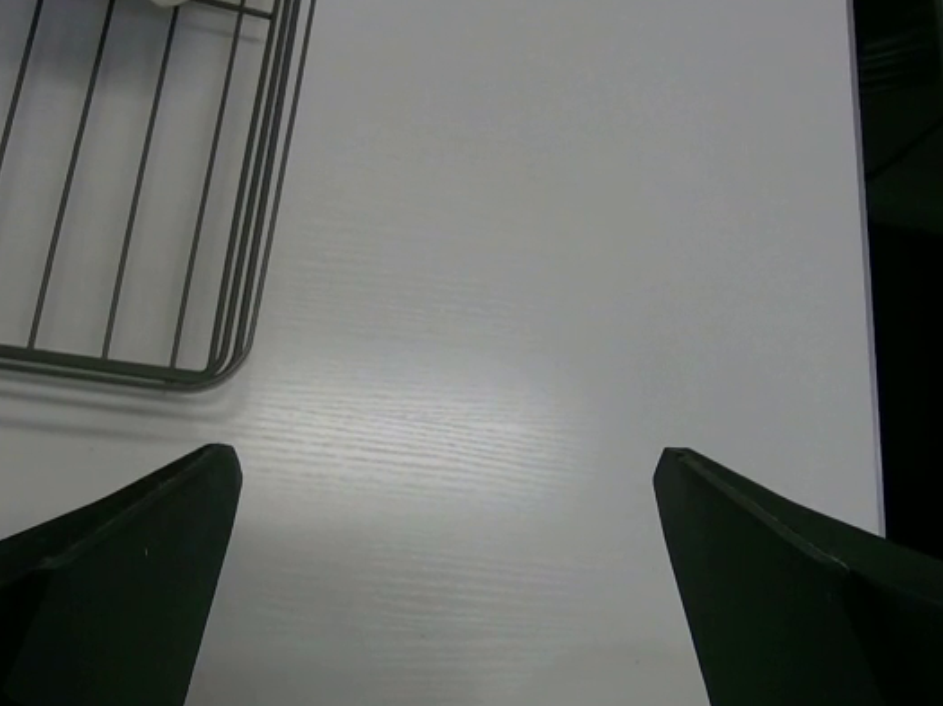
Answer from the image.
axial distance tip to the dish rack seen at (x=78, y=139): 8.9 inches
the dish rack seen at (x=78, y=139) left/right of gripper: left
